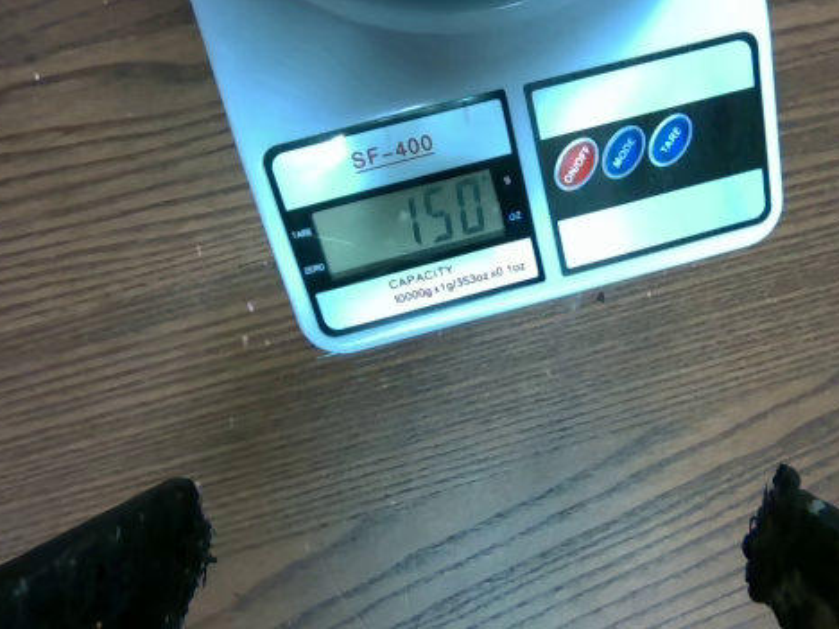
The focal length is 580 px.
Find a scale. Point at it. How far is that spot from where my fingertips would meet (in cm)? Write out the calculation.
Where the fingertips would meet: pixel (486, 514), depth ≈ 9.5 cm
Scale: pixel (508, 135), depth ≈ 16.2 cm
Ahead = object depth − fingertip depth = 16.2 − 9.5 = 6.7 cm
Right of the fingertips ≈ 0.5 cm
Down from the fingertips ≈ -8.2 cm
Distance = √(ahead² + right² + down²) = √(6.7² + 0.5² + (-8.2)²) = 10.6 cm
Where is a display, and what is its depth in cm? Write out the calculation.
Pixel: (423, 219)
Opposite edges: (323, 248), (498, 204)
Span in pixels = √((498 − 323)² + (248 − 204)²) = 180 px
Physical span ≈ 5.1 cm
Distance = focal length × physical span ÷ span in pixels = 580 × 5.1 ÷ 180 = 16.4 cm
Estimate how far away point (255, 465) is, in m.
0.19
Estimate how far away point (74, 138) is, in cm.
16.9
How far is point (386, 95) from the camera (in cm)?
15.5
